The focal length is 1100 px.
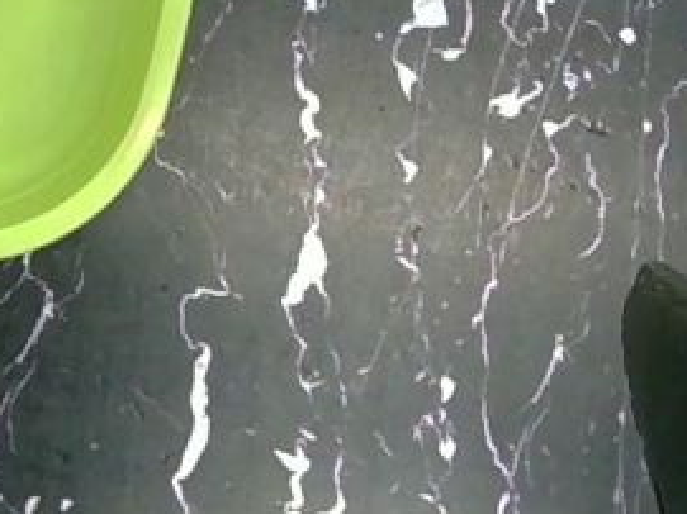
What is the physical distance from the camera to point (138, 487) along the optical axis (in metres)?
0.399

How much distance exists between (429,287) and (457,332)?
0.020 metres

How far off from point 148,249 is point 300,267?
56mm

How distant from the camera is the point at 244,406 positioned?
405 millimetres

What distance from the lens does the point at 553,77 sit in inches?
16.62

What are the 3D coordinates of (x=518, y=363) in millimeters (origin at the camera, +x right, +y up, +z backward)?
(66, -39, -422)

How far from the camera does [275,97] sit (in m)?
0.403

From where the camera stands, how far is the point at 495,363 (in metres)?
0.420

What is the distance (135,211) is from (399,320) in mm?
105

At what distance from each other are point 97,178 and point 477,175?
0.525 feet

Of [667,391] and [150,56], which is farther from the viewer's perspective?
[150,56]

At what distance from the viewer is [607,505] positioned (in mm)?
429

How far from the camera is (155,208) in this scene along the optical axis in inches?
15.63

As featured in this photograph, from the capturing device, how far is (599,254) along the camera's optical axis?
42.7 cm

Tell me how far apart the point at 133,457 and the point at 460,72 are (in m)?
0.186

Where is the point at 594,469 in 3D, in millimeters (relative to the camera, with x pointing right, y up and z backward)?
(94, -79, -428)

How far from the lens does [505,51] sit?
419 millimetres

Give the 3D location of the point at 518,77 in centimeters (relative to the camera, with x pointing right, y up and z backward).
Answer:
(6.7, 7.0, -42.0)
